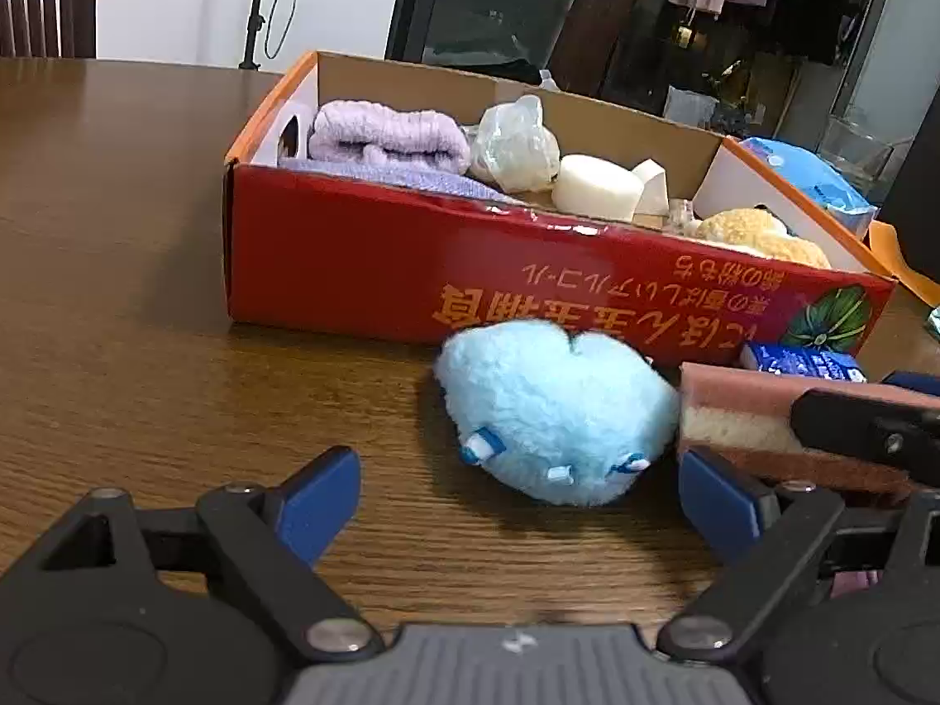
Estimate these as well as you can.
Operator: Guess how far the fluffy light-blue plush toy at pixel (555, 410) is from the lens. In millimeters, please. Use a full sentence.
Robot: The z-distance from the camera to the fluffy light-blue plush toy at pixel (555, 410) is 191 mm.
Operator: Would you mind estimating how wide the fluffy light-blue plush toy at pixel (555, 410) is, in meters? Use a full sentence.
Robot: Width-wise, the fluffy light-blue plush toy at pixel (555, 410) comes in at 0.084 m.
